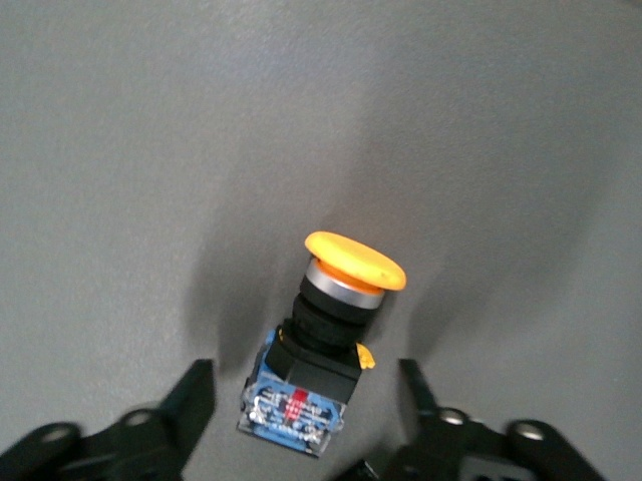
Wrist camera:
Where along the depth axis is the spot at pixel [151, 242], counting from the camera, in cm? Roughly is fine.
About 15 centimeters.
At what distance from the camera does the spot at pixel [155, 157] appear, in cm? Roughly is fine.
About 15 centimeters.
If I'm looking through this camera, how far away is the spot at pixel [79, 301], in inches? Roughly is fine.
About 6 inches.
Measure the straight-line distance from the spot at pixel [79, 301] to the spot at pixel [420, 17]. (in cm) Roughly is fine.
About 18 centimeters.
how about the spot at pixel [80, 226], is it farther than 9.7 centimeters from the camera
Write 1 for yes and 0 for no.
1
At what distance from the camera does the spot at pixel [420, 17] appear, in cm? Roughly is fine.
About 15 centimeters.
